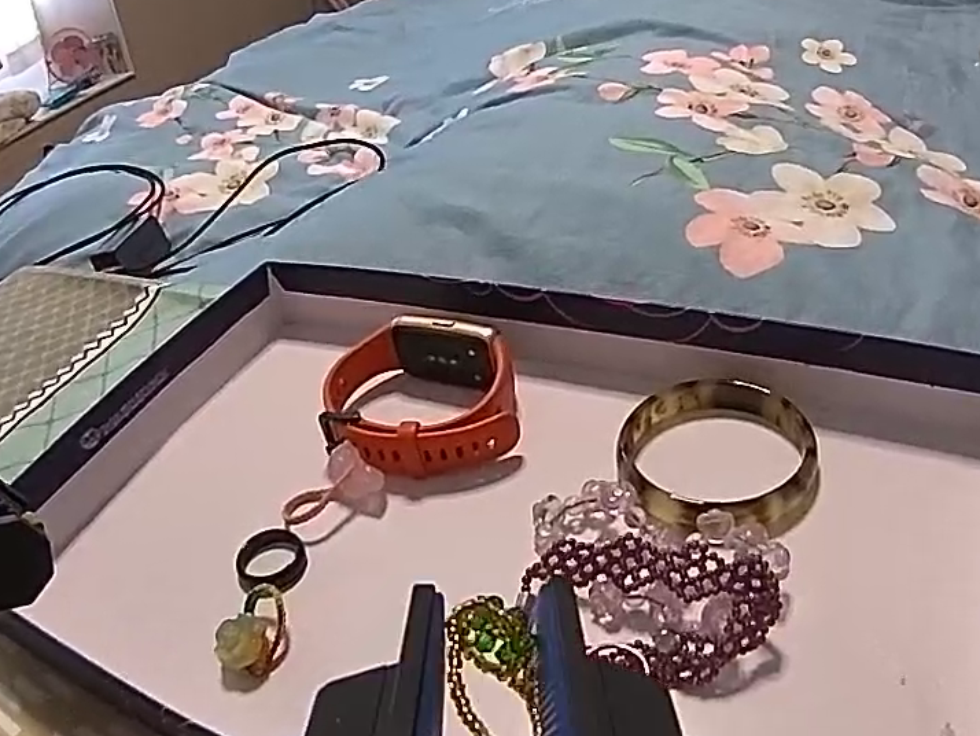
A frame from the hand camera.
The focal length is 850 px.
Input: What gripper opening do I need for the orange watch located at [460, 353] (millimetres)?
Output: 68
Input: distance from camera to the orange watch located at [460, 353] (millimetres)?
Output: 294
